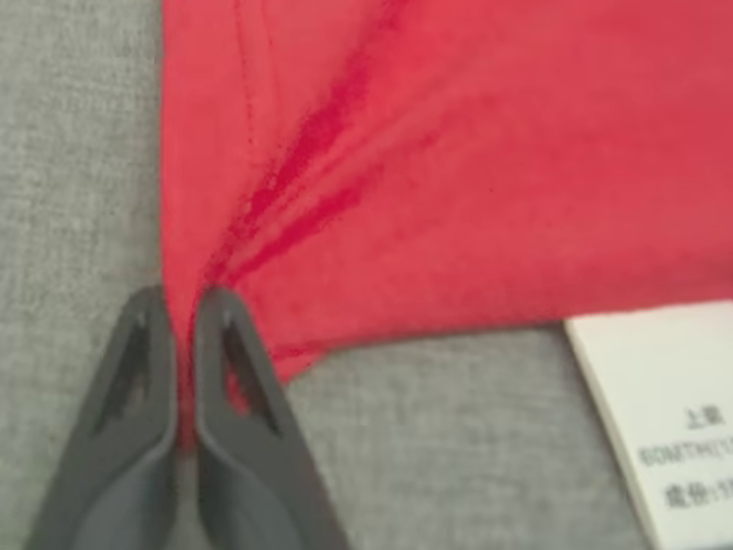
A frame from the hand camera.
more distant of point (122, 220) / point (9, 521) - point (122, 220)
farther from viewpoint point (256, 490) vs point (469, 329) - point (469, 329)
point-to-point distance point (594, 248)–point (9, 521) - 3.6 in
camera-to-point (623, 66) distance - 6.3 in
